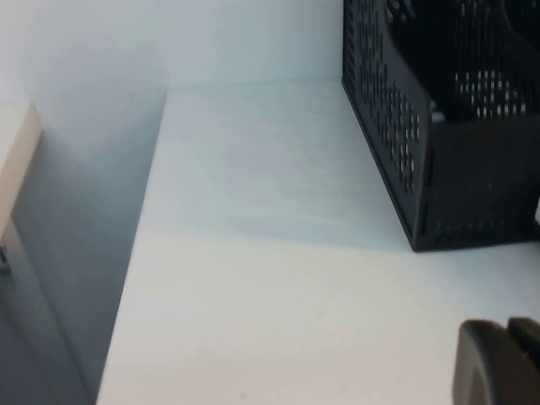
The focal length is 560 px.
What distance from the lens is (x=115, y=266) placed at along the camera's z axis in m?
0.73

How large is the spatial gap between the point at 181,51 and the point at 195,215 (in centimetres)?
22.0

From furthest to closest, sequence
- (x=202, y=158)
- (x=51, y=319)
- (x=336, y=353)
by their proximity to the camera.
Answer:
(x=51, y=319) → (x=202, y=158) → (x=336, y=353)

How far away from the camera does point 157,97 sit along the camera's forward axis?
605mm

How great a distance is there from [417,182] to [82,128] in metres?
0.40

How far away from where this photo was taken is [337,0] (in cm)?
55.6

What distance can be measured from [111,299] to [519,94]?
0.57 metres

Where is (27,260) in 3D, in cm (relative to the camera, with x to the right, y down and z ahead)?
(-28.6, 6.8, 67.5)

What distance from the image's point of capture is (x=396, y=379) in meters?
0.31

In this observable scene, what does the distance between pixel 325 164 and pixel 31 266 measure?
402 mm

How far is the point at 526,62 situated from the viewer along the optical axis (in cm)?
42.2

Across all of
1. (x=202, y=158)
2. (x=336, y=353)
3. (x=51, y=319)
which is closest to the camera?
(x=336, y=353)

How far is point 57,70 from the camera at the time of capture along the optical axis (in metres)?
0.58

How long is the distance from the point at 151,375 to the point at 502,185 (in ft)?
0.80

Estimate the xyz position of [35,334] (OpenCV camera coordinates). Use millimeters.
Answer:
(-297, 167, 721)

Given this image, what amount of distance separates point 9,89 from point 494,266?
0.49 m

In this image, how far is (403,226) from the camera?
1.327 ft

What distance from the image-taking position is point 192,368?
1.048ft

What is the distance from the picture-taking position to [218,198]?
0.45 meters

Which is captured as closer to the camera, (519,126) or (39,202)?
(519,126)

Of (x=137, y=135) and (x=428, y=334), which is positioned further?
(x=137, y=135)

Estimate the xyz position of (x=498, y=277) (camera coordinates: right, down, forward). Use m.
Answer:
(0.148, 0.048, 0.366)
